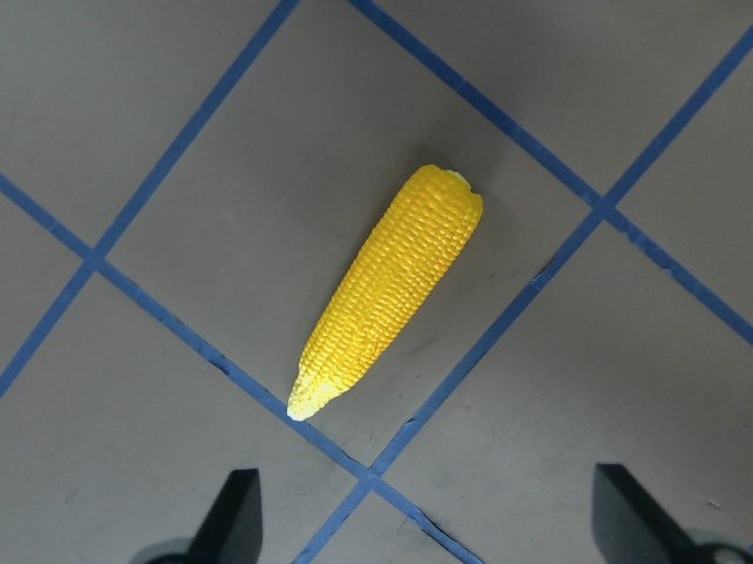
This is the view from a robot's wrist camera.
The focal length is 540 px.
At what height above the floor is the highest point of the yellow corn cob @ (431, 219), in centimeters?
It reaches 4.4 cm.

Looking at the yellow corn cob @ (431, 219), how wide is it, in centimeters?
Approximately 4.7 cm.

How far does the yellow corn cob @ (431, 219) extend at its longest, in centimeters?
Around 18.1 cm, longest side.

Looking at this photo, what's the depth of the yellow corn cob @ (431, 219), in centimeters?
I'd estimate 31.1 cm.

